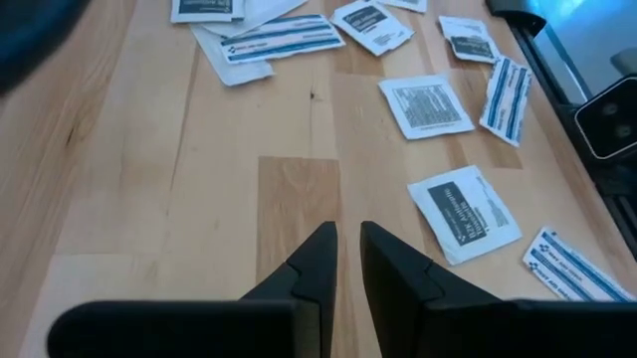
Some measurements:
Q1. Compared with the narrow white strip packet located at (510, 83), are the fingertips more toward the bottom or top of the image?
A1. Bottom

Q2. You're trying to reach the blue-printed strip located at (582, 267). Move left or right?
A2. right

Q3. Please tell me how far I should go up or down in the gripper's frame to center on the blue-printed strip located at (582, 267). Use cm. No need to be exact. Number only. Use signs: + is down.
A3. 6

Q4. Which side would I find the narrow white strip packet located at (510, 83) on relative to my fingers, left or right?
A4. right

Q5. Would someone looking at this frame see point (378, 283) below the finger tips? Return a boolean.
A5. True

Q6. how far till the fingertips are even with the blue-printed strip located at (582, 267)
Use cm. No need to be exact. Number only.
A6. 6

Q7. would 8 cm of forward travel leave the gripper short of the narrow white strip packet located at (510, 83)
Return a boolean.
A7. True

